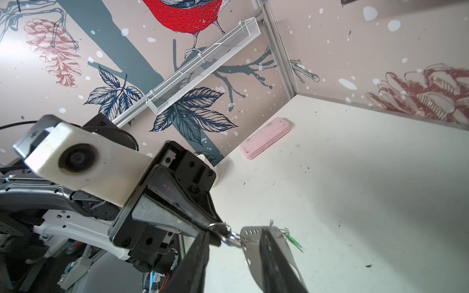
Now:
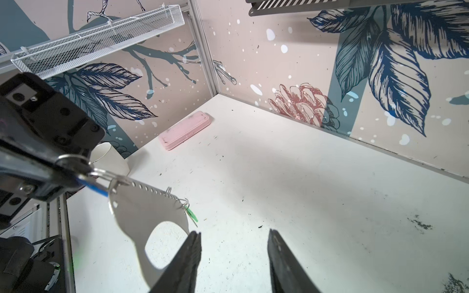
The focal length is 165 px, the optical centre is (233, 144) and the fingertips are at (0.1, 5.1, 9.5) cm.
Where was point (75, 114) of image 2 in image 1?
[197, 163]
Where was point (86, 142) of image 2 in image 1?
[205, 185]
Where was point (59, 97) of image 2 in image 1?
[188, 154]
